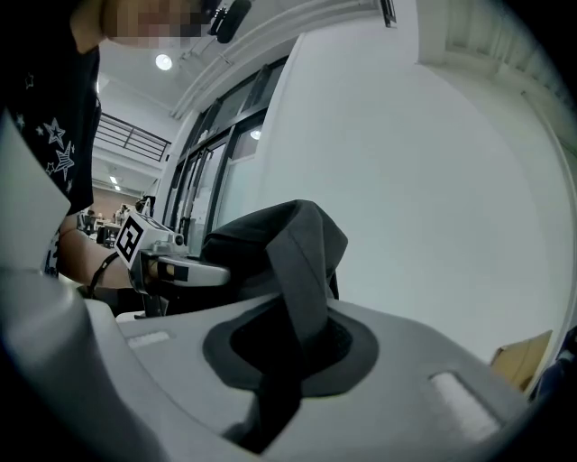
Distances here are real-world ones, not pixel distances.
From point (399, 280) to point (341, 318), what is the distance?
0.49 metres

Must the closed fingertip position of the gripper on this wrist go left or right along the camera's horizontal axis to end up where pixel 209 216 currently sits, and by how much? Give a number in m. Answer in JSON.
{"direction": "left", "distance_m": 0.898}

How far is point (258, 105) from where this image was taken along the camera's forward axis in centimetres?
131.5

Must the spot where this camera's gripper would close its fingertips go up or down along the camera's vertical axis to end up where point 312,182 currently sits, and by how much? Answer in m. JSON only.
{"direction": "up", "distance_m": 0.266}

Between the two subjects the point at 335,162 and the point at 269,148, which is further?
the point at 269,148

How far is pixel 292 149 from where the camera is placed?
685 millimetres

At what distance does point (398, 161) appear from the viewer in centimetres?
43.2

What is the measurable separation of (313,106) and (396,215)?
78.8cm

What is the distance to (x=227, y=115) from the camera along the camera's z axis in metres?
2.06

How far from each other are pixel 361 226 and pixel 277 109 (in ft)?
3.18

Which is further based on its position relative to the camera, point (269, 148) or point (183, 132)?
point (183, 132)

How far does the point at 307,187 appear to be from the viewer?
0.61 metres

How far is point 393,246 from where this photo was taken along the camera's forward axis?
41.5 cm

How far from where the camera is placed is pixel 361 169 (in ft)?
1.66

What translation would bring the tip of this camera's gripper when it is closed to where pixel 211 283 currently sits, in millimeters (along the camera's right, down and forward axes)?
(-77, 6, 23)

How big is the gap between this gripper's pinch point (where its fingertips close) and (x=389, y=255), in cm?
47.8

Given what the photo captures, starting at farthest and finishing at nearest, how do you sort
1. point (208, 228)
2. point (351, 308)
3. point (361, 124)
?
point (208, 228), point (361, 124), point (351, 308)

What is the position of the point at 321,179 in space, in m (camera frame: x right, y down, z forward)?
(0.143, -0.225, 0.588)

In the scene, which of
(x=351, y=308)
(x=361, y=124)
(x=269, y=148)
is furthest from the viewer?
(x=269, y=148)

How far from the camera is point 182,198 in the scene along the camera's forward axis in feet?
6.98

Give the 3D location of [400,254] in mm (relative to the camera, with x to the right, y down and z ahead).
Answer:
(390, 88, 398)

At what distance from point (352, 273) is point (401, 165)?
473 millimetres

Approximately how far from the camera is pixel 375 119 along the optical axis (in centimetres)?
48.8

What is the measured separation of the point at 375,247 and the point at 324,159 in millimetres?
449

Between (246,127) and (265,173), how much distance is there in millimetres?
1331

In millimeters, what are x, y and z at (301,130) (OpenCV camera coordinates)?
(67, -561, 677)

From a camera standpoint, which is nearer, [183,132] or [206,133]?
[206,133]
